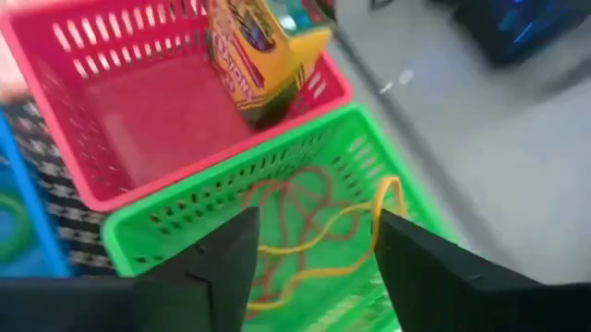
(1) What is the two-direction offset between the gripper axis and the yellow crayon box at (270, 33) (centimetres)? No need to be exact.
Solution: The gripper should go 2 centimetres to the left and 7 centimetres up.
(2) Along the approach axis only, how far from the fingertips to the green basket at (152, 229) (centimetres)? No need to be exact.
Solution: Roughly 4 centimetres ahead of the tips.
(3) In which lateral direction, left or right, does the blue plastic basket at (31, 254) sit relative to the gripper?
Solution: Left, no doubt.
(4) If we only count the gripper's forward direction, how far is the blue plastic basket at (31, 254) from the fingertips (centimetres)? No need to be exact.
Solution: Roughly 3 centimetres.
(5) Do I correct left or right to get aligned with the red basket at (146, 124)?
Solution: Hmm, left.
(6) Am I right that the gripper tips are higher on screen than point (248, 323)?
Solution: Yes.
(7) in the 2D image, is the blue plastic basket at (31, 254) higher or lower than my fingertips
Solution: The blue plastic basket at (31, 254) is lower in the 2D image.
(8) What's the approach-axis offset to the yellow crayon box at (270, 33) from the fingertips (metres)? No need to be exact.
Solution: Looks like 0.06 metres.
